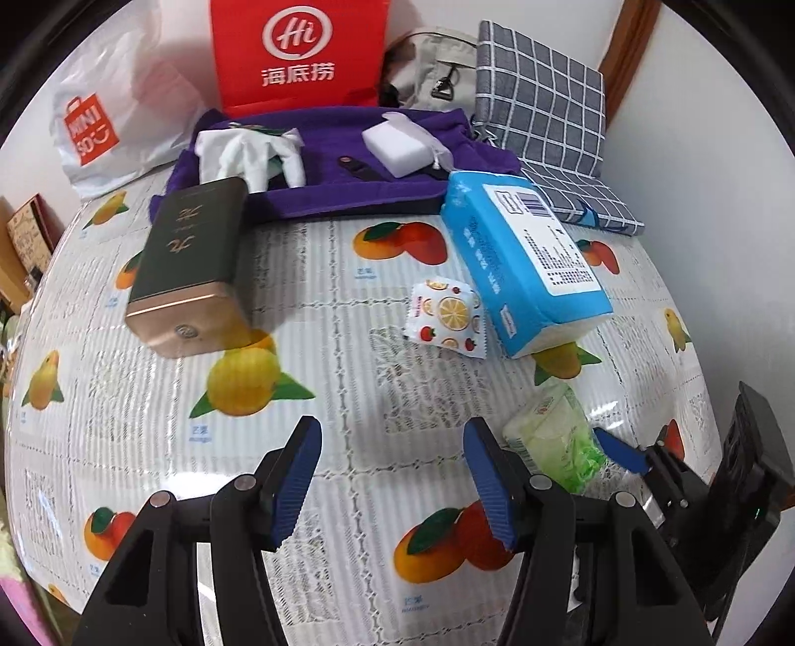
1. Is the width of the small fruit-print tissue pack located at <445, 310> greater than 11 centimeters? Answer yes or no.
No.
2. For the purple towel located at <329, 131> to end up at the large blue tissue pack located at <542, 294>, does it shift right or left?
right
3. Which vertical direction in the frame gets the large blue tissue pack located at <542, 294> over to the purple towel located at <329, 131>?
up
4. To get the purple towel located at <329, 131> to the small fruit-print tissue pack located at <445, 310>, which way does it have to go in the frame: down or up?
down
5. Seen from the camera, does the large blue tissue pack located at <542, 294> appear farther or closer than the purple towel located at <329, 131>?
closer
